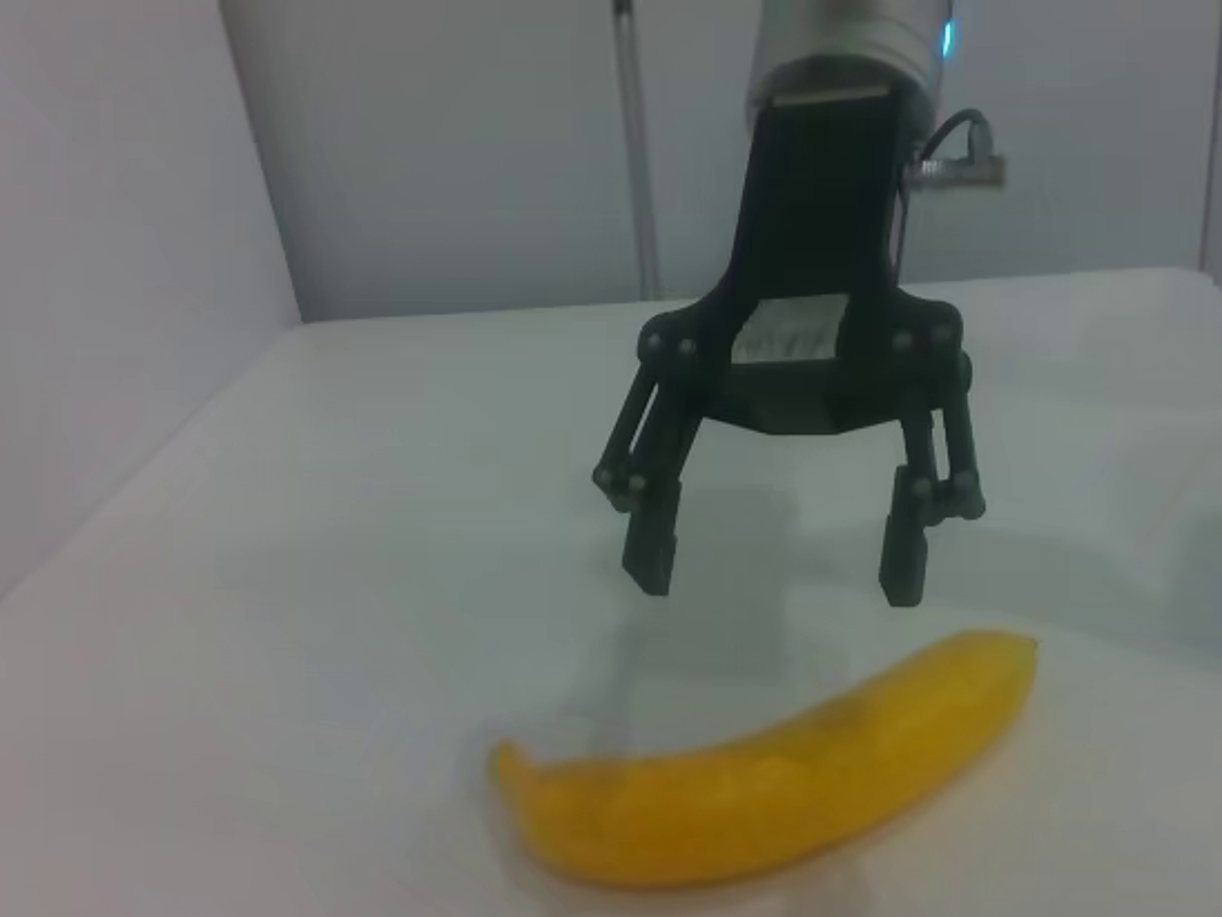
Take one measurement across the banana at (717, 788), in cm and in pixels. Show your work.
Real size: about 16.3 cm
Opposite edges: (520, 836), (1016, 717)
Apparent size = sqrt((1016 - 520)^2 + (836 - 717)^2) = 510 px
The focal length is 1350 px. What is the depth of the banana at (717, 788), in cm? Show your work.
Distance from the camera = focal length * real size / apparent size = 1350 * 16.3 / 510 = 43.1 cm
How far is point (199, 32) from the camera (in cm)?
79.3
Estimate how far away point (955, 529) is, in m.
0.566
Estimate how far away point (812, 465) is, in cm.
63.3
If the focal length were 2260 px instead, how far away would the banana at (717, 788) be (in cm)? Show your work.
Distance from the camera = focal length * real size / apparent size = 2260 * 16.3 / 510 = 72.2 cm
